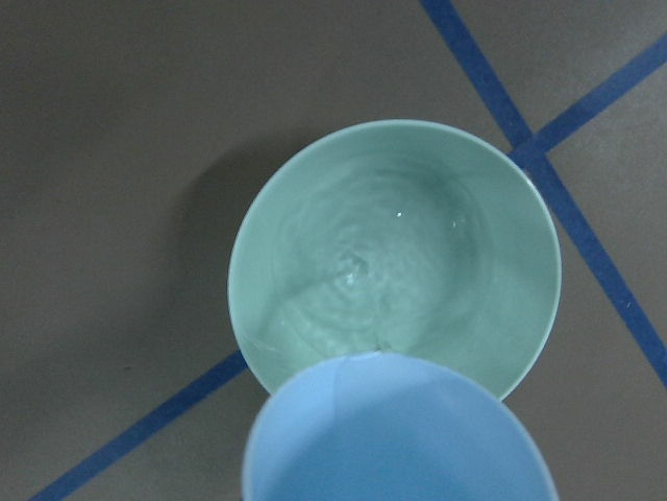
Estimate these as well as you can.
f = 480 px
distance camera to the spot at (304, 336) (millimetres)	211
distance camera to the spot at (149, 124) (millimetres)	199
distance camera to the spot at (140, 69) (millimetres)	194
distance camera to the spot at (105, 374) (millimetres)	221
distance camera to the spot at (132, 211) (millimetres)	206
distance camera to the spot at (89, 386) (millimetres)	223
